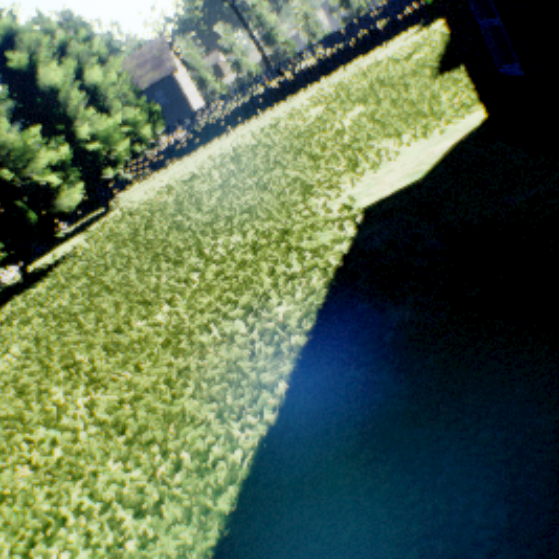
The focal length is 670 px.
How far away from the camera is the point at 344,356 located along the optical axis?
6.66m

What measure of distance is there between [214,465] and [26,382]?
690 centimetres

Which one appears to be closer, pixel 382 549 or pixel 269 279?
pixel 382 549

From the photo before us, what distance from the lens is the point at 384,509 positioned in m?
4.42

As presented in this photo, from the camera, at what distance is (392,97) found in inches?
754

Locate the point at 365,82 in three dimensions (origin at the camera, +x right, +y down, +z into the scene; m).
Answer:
(3.34, -7.74, 26.16)

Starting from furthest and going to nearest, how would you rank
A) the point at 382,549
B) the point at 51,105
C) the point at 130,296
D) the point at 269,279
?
1. the point at 51,105
2. the point at 130,296
3. the point at 269,279
4. the point at 382,549

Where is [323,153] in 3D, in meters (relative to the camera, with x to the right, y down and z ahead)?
(1.10, -3.21, 16.98)

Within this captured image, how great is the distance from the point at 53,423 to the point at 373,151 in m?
8.46

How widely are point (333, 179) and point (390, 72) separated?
41.4 feet

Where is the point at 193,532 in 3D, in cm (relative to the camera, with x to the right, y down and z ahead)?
(-65, 190, 508)

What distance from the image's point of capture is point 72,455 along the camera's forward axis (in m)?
7.79

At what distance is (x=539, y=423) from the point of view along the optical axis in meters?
4.46

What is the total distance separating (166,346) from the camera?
9.62 metres

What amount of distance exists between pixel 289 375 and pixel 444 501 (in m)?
2.73

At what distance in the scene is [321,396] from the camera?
608 centimetres

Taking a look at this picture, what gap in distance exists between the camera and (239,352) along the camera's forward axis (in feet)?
26.4

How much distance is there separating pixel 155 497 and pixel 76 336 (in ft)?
24.1

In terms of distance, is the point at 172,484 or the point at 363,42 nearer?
the point at 172,484

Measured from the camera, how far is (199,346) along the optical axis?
8.90 meters

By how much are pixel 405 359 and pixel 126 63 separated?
76.9 meters

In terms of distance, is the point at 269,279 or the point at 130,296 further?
the point at 130,296

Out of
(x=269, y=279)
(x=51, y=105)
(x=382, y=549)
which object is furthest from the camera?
(x=51, y=105)
